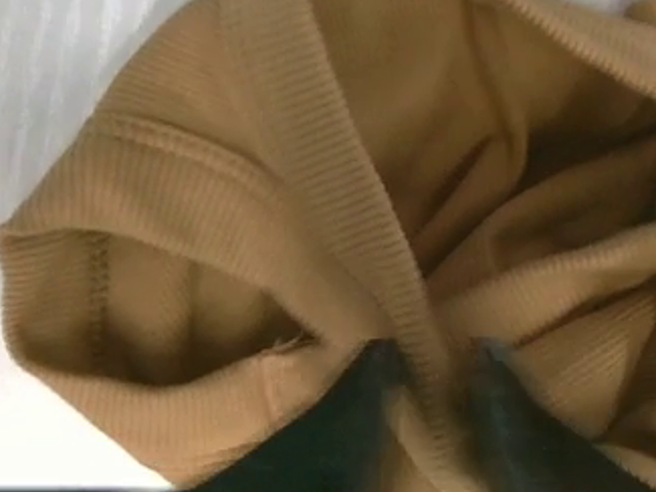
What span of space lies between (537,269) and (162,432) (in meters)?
0.083

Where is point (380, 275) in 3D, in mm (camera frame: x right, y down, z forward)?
(9, 5, 138)

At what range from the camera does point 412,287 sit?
136mm

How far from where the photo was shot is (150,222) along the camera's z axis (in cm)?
15.6

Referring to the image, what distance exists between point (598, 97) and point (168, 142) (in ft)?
0.306

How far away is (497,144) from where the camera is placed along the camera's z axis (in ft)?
0.578

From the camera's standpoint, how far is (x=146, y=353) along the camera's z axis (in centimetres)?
17.0

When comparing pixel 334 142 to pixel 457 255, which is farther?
pixel 457 255

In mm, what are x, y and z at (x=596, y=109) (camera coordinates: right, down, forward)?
(61, -31, 174)

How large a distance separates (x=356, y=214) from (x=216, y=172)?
0.100 ft

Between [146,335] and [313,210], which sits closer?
[313,210]

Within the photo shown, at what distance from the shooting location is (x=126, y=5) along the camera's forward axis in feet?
0.517

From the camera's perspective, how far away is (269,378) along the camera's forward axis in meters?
0.163

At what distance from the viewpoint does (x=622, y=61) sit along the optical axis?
148 mm

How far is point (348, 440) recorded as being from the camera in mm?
95

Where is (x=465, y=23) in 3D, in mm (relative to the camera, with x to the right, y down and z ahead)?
(29, -48, 167)

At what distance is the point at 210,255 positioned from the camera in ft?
0.512

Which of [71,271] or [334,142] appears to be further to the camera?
[71,271]

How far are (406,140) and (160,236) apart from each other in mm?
56

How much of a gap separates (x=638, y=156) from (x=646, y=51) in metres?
0.025

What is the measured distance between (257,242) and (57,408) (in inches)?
2.66
